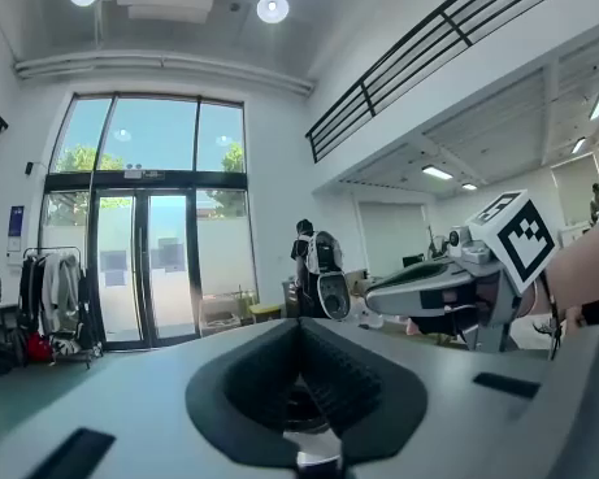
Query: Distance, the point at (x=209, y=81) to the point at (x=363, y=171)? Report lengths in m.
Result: 4.24 metres
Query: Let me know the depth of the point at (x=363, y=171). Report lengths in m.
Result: 4.25 metres
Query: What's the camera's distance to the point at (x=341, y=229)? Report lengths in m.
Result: 4.80 metres
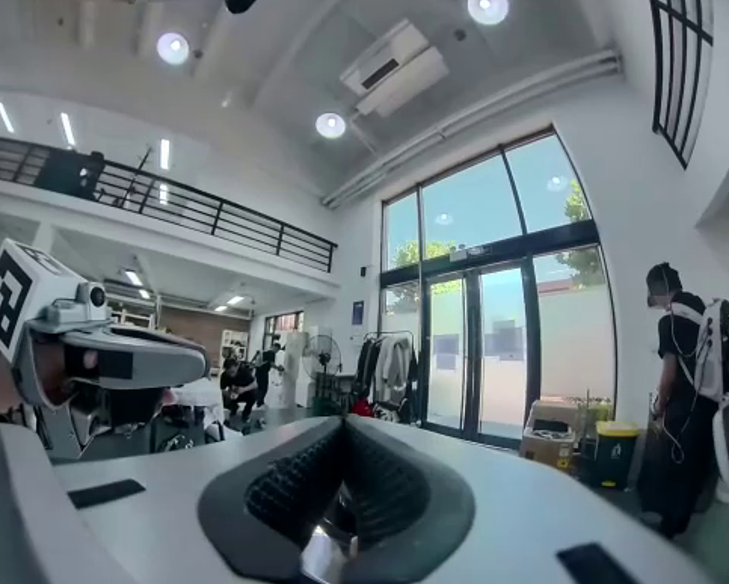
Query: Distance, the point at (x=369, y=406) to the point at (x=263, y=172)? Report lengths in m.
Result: 6.22 metres
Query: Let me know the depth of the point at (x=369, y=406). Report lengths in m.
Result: 4.19 metres
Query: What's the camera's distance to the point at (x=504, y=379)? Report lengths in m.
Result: 3.10 metres
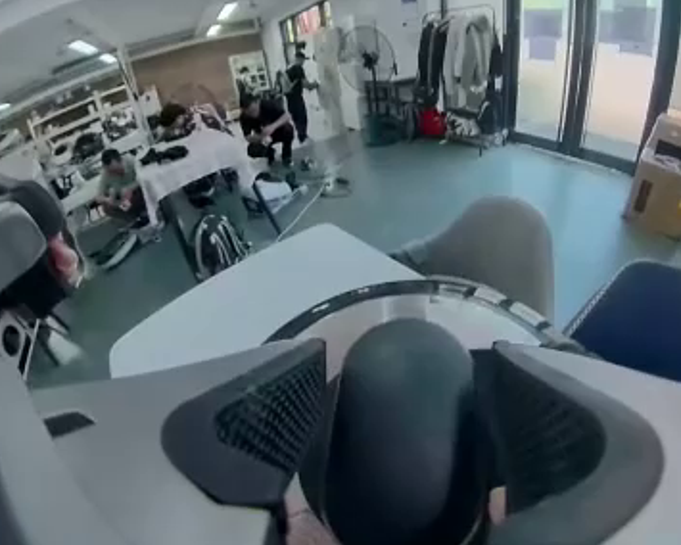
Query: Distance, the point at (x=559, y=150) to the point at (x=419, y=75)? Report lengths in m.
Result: 2.25 metres
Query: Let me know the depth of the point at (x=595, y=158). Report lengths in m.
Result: 2.40 metres
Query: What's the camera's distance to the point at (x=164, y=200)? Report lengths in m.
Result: 2.08 metres
